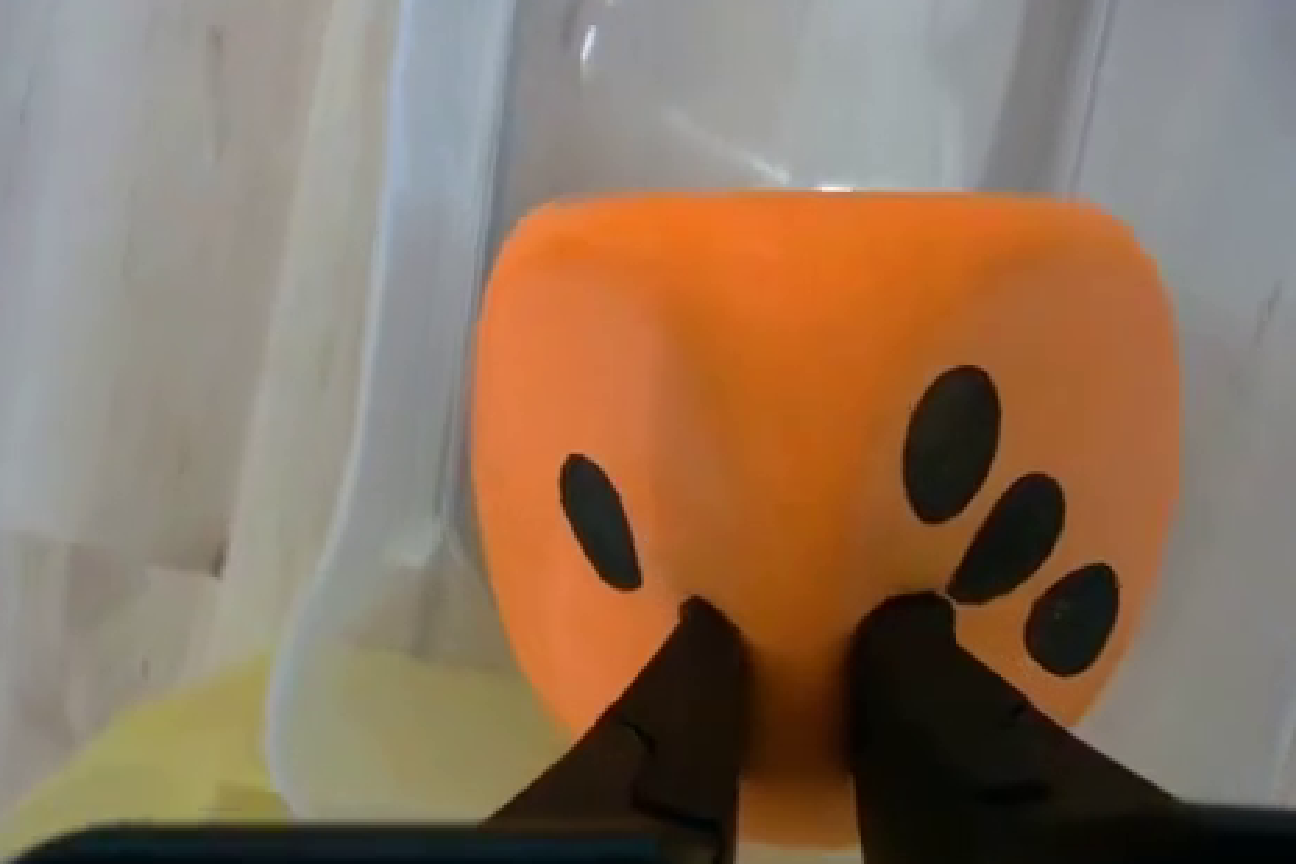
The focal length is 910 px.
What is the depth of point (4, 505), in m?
0.169
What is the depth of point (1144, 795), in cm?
6.1
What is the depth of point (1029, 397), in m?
0.097
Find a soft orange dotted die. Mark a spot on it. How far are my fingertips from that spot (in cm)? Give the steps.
Where the fingertips would meet: pixel (779, 632), depth ≈ 11.0 cm
Soft orange dotted die: pixel (829, 438), depth ≈ 8.4 cm
Forward = object depth - fingertip depth = 8.4 - 11.0 = -2.6 cm
Right of the fingertips ≈ 0.2 cm
Down from the fingertips ≈ -2.2 cm
Straight-line distance = √(forward² + right² + down²) = √((-2.6)² + 0.2² + (-2.2)²) = 3.4 cm
